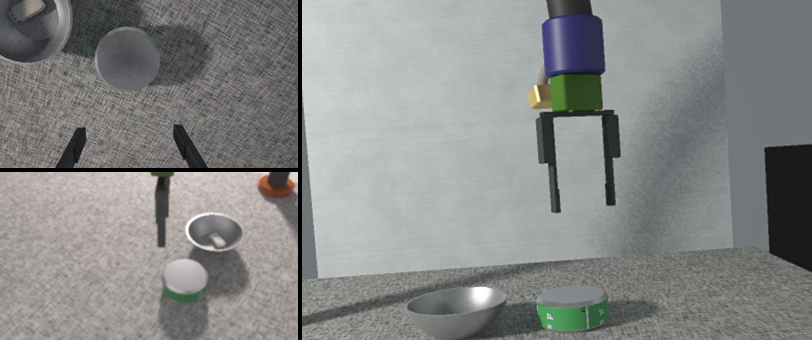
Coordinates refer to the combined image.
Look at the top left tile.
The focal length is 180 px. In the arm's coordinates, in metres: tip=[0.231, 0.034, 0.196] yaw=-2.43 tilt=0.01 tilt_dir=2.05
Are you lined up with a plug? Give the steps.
Plug: at (27, 9)
Where the gripper would land: (128, 90)
Gap right in the picture ≈ -0.127 m
Gap up in the picture ≈ 0.105 m
Picture right, in the arm's axes = (cos(yaw), sin(yaw)) = (cos(-2.43), sin(-2.43)) = (-0.757, -0.653)
Picture up, in the arm's axes = (-sin(yaw), cos(yaw)) = (0.653, -0.757)
Move = gap right × picture right + gap up × picture up = -0.127 × (-0.757, -0.653) + 0.105 × (0.653, -0.757) = (0.165, 0.003) m
New position = tip + move = (0.231, 0.034) + (0.165, 0.003) = (0.396, 0.037) m
Distance to move = √(0.165² + 0.003²) = 0.165 m
Lined up (within 0.02 m)? 0.165 ≥ 0.02, so no
